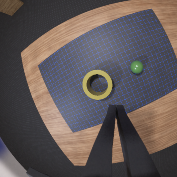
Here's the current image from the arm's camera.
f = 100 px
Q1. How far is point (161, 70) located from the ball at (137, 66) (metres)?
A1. 0.131 metres

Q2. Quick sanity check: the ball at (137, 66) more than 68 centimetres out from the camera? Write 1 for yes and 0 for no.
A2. 0

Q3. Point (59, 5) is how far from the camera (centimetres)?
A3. 94.4 centimetres

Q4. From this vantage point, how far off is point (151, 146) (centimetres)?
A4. 38.6 centimetres

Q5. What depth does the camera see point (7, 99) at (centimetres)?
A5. 157.3 centimetres

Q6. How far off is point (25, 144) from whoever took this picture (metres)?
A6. 1.778 metres

